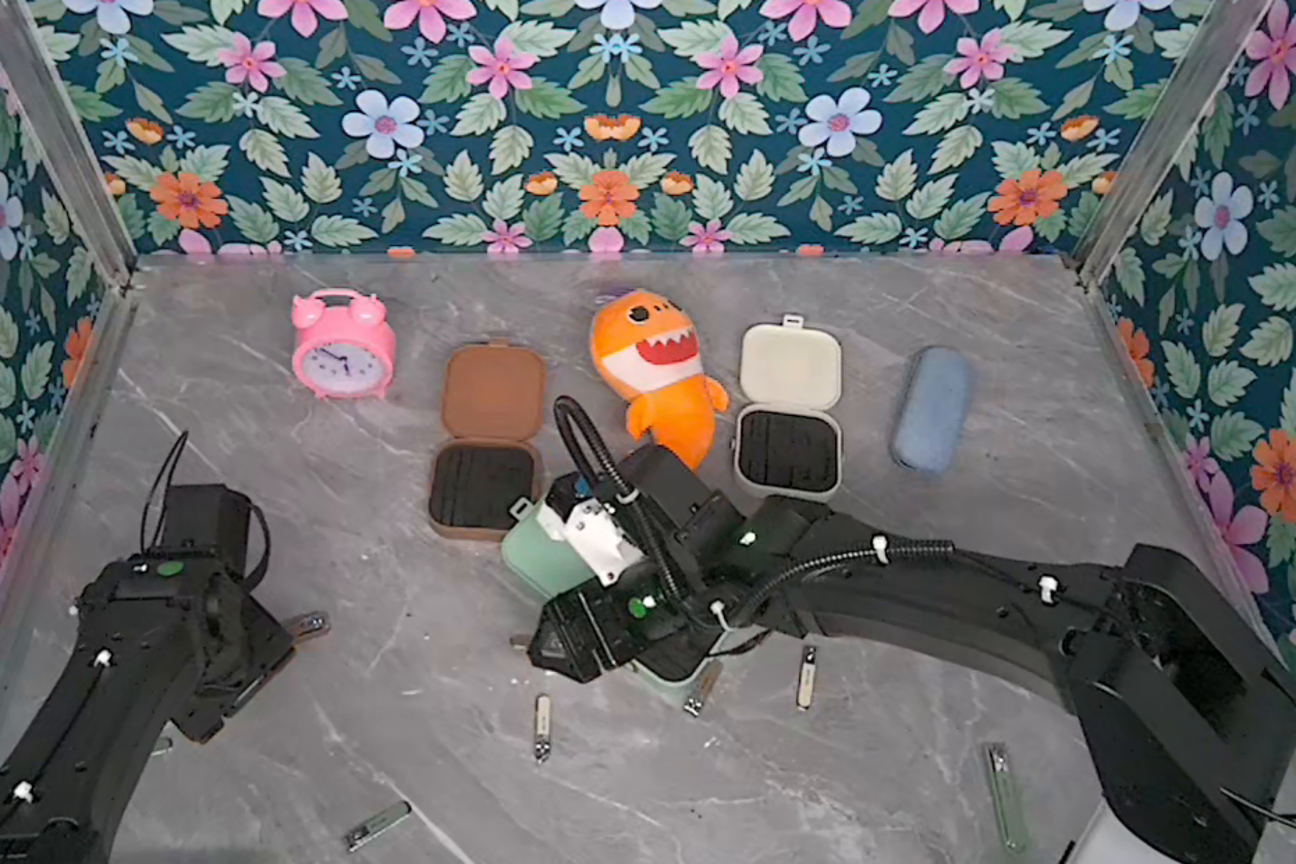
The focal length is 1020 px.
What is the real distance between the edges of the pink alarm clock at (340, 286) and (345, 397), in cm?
12.8
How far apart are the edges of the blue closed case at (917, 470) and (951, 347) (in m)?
0.168
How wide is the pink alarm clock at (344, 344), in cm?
10.3
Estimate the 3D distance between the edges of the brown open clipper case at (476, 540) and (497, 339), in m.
0.224
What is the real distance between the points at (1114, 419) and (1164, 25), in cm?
40.6
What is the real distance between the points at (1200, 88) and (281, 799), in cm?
111.9
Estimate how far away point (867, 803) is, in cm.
84.3
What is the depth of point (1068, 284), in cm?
123.2
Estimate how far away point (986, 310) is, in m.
1.186
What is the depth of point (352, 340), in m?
1.038
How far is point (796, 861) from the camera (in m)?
0.813
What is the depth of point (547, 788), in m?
0.852
